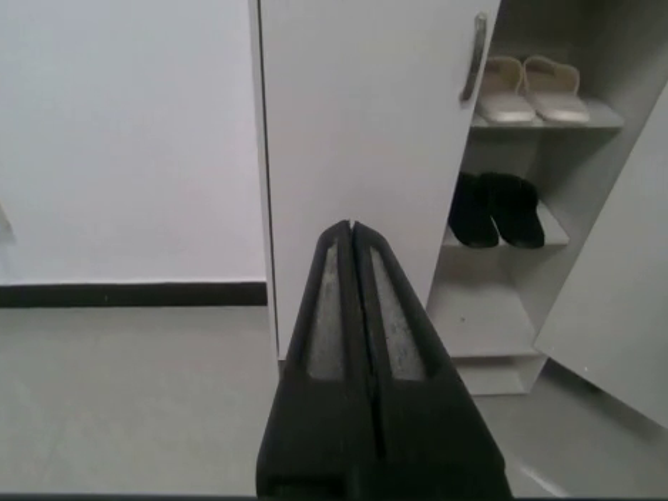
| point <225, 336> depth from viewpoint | 106.3 centimeters |
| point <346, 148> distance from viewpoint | 58.6 centimeters |
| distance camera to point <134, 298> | 108.3 centimeters |
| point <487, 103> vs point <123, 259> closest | point <487, 103> |
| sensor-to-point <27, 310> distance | 108.1 centimeters |
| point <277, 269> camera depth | 69.3 centimeters |
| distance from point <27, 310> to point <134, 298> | 26.3 centimeters |
